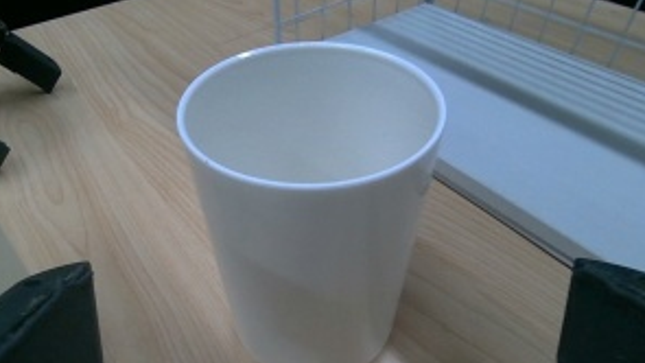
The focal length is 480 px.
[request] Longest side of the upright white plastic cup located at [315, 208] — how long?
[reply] 0.113 m.
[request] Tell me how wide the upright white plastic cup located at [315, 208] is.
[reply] 0.063 m.
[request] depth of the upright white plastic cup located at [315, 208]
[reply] 0.111 m.
